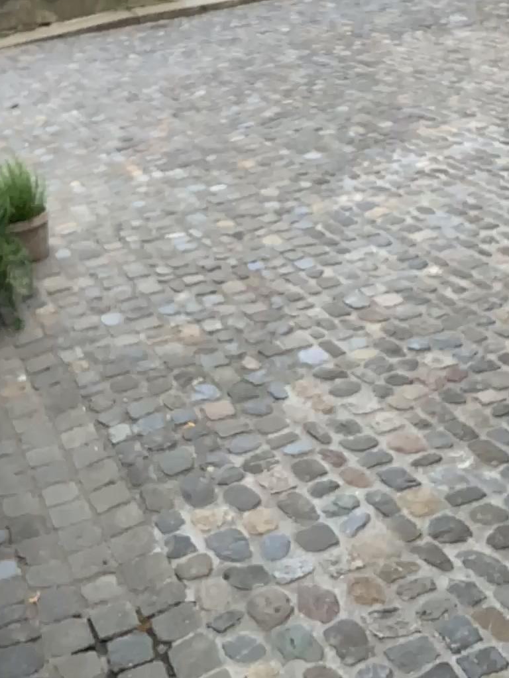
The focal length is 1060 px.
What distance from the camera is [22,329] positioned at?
12.7 ft

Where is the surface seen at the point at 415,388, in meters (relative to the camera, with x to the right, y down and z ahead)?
(0.46, 0.14, 3.07)

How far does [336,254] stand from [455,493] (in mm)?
1659

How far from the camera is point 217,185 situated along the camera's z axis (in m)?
4.92

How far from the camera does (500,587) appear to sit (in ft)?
7.41

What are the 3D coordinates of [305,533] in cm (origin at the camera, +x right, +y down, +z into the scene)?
(12, 45, 250)

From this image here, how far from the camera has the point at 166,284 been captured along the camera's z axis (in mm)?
3997

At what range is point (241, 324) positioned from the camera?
3.61 m

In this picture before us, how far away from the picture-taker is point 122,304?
389 cm

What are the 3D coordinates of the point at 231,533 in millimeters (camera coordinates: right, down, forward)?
(-52, 452, 2546)

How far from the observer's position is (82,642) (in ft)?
7.50

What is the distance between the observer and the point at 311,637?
7.21 feet

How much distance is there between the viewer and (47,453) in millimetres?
3013
